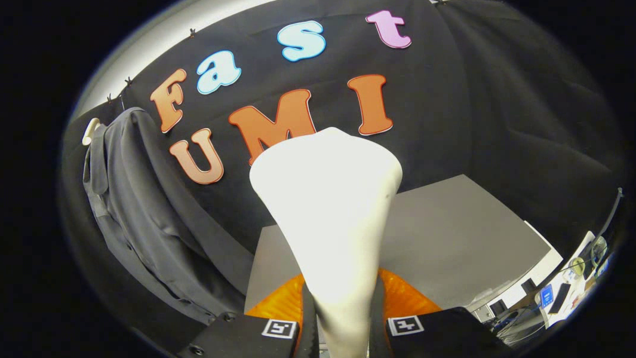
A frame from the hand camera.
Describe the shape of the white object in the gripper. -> Wide, flared top narrowing downward
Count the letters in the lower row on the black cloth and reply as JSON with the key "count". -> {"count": 3}
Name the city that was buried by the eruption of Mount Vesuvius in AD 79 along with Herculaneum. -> Pompeii was buried by the eruption along with Herculaneum.
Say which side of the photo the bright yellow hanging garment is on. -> Left side, but it's dark grey, not yellow.
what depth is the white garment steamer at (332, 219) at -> 10.0 centimetres.
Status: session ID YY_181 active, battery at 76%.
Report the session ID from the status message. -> The session ID is YY_181.
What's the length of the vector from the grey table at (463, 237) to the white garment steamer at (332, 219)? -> 33.1 centimetres.
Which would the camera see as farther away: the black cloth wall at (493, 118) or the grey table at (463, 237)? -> The black cloth wall.
